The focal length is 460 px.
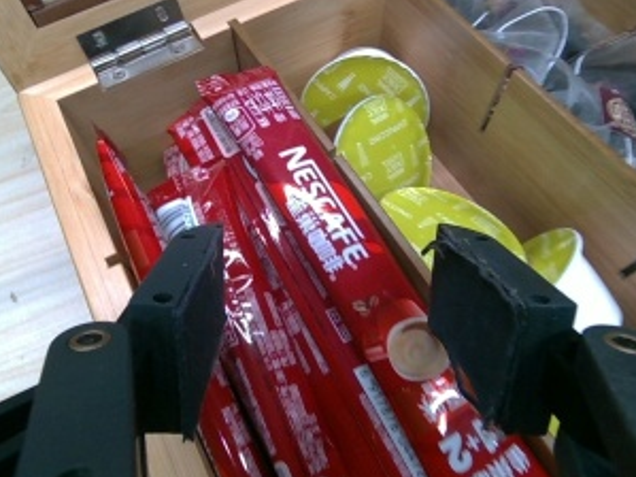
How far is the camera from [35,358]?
183mm

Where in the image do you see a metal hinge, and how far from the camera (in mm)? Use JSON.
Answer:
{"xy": [132, 41], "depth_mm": 163}

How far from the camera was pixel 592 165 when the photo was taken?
5.67 inches

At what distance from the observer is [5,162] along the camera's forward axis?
0.755 ft

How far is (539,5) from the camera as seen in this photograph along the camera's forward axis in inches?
7.16

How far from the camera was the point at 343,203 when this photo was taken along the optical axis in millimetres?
124

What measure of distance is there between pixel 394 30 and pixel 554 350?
165mm

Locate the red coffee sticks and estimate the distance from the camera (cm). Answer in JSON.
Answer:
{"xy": [320, 290], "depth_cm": 12.1}

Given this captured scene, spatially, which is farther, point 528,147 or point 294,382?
point 528,147

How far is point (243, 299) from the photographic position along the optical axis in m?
0.118

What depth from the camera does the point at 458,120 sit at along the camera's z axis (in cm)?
18.9

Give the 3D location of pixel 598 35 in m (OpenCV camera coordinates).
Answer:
(0.112, -0.081, 0.190)

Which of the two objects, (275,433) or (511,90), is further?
(511,90)

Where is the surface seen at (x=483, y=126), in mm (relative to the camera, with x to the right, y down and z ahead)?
(63, -42, 179)

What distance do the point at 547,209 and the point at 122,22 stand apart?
0.542 feet

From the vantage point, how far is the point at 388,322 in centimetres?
11.1

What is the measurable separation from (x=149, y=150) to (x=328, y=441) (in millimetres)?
134

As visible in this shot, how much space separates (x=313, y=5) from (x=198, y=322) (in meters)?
0.147
